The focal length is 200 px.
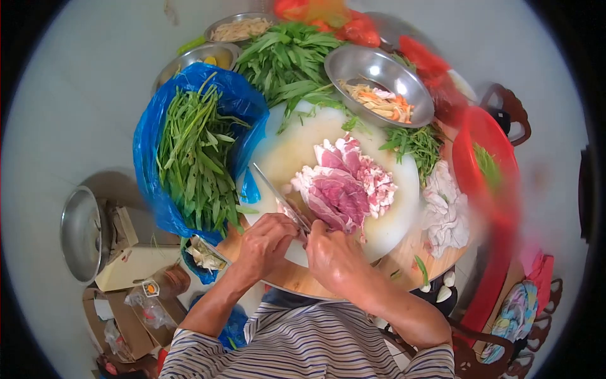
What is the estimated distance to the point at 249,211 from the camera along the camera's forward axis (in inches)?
14.83

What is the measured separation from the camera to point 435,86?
0.448 m

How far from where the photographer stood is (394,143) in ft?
1.343

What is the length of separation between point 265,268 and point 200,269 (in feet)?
2.319

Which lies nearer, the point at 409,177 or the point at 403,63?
the point at 409,177

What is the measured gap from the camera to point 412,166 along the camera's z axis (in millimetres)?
418

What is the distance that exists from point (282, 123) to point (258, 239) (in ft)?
0.869

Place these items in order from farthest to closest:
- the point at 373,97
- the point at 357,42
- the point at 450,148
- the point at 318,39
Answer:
the point at 357,42 → the point at 450,148 → the point at 373,97 → the point at 318,39

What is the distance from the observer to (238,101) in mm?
368

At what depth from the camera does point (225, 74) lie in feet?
1.071

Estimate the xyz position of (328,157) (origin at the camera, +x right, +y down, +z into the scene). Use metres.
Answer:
(0.063, -0.072, 0.382)

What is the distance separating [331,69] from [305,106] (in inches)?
4.69

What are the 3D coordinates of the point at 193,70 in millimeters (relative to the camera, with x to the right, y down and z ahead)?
(-207, -248, 293)

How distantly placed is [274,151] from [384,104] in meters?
0.302

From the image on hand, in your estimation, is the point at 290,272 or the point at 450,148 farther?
the point at 450,148

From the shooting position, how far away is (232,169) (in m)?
0.406

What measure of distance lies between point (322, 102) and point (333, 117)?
0.171 ft

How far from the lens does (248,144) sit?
0.392 meters

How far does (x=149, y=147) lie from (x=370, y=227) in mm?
490

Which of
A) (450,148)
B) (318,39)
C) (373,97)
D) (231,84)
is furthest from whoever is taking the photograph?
(450,148)

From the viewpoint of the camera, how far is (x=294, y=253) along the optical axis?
0.360 meters

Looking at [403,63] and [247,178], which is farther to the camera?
[403,63]

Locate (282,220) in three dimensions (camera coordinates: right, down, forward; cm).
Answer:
(-2.4, 4.5, 32.7)
